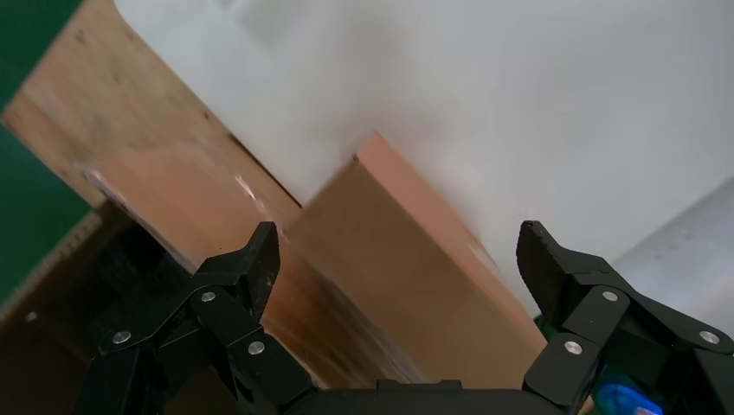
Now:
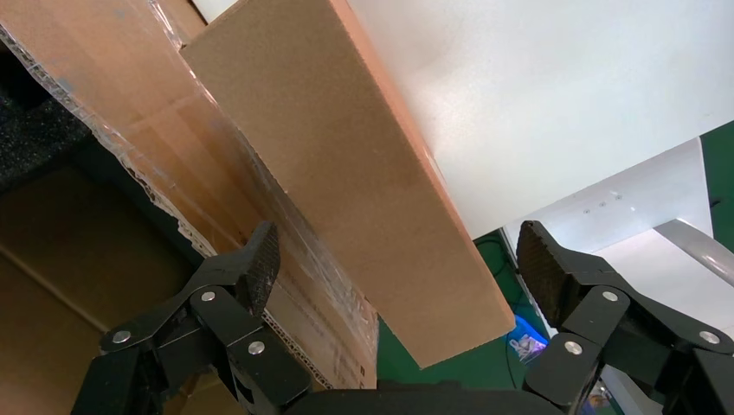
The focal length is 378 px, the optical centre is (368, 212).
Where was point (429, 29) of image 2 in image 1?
[447, 145]
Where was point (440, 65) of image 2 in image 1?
[463, 169]
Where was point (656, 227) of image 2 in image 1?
out of view
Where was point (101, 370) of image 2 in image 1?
on the gripper
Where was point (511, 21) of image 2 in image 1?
[514, 123]
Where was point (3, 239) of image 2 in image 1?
hidden
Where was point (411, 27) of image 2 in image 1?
[432, 147]
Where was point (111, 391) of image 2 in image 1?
on the gripper
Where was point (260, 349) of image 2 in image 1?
on the gripper
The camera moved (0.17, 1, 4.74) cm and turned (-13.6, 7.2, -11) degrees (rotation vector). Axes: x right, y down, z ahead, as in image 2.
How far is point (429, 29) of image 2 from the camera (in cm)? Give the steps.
Same point in image 1: (447, 145)
Lens distortion: small
With the camera's turn undone = (447, 145) rotated by (13.6, -7.2, 11) degrees = (423, 63)
Parallax in y = 63 − 29 = 34 px
Pixels from centre = 63 − 212 = -149 px
Depth = (focal length × move down − pixels from centre × move ahead) / parallax = (378 × 1 − (-149) × 4.74) / 34 = (378 − (-706.26)) / 34 = 1084.26 / 34 = 31.9 cm
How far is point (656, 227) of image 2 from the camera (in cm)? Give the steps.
Same point in image 1: out of view, so can't triangulate
Estimated depth ≈ 81.9 cm
